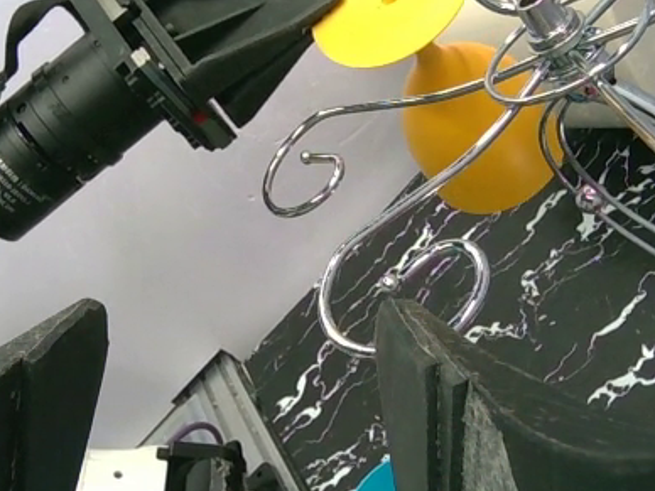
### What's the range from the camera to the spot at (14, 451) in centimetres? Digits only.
9.0

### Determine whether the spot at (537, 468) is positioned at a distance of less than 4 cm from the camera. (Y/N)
N

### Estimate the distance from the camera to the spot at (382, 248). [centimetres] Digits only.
77.3

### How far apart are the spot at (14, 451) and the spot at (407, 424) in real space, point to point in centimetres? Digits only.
6.5

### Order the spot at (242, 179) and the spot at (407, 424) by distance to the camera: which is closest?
spot at (407, 424)

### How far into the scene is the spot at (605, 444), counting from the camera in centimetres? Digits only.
6.7

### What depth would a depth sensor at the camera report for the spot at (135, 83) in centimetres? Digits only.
28.0

